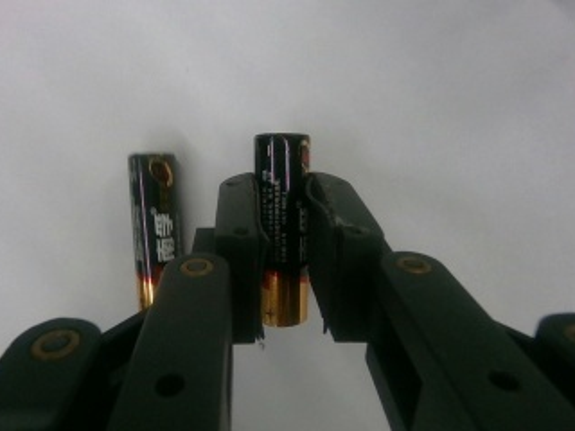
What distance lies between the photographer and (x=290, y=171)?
0.320 ft

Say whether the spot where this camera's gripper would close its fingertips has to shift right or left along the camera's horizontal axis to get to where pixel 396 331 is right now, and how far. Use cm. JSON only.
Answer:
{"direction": "right", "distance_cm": 2.0}

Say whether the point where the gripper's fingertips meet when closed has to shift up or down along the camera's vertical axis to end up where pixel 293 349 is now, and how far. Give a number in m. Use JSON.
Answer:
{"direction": "down", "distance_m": 0.037}

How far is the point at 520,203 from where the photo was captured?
0.119m

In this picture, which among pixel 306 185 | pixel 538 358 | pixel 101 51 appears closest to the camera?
pixel 538 358

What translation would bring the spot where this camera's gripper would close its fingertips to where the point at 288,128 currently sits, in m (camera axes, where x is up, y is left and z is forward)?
(0.033, -0.001, 0.006)

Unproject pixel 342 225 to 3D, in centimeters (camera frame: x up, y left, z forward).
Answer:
(-0.2, -1.1, 8.0)

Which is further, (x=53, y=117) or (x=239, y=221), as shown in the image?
(x=53, y=117)

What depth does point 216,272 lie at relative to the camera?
7.2 centimetres

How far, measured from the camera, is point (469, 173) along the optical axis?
0.118 metres

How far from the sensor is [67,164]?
123 mm

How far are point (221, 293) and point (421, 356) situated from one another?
32 millimetres

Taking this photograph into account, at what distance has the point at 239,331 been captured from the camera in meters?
0.081

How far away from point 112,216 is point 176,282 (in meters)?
0.069

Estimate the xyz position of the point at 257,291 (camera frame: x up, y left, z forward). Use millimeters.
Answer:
(-16, 6, 80)

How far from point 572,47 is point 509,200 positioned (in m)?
0.044

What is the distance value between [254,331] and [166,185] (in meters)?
0.052

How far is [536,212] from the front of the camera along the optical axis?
119 mm

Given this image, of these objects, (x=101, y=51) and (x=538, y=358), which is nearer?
(x=538, y=358)

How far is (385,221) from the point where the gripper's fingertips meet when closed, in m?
0.032

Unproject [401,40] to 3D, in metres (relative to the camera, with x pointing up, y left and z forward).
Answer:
(0.050, -0.032, 0.115)

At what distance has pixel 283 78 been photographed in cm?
11.7

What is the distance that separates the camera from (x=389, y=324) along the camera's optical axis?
0.075 m

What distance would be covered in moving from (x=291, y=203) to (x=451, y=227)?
53 mm

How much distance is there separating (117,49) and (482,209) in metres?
0.121

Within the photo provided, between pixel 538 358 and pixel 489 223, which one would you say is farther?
pixel 489 223

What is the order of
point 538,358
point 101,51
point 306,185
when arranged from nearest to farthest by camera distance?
1. point 538,358
2. point 306,185
3. point 101,51
